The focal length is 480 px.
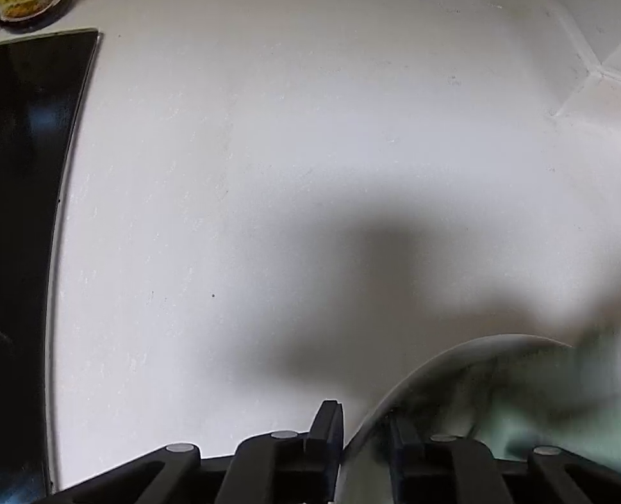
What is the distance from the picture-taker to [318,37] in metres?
0.322

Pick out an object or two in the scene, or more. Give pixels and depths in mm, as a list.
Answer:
- table [303,141]: 278 mm

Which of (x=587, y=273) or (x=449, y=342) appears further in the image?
(x=587, y=273)

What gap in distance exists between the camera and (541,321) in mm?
258

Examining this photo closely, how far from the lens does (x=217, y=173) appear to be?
0.259 metres

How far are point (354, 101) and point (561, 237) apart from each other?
0.537 ft

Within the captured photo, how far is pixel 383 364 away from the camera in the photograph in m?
0.231

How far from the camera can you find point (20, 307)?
0.665 feet

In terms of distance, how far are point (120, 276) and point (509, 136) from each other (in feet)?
0.887

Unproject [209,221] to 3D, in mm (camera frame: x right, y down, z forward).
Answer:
(-52, -16, 246)

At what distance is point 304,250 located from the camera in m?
0.249

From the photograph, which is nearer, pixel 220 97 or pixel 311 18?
pixel 220 97

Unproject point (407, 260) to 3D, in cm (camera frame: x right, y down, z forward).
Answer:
(5.3, 0.5, 25.8)

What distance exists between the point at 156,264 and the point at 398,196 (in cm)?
14.0

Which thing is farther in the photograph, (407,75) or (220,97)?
(407,75)

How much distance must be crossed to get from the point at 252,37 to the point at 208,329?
205mm

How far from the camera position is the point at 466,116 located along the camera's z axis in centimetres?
31.7

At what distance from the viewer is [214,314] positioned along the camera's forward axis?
0.225 metres
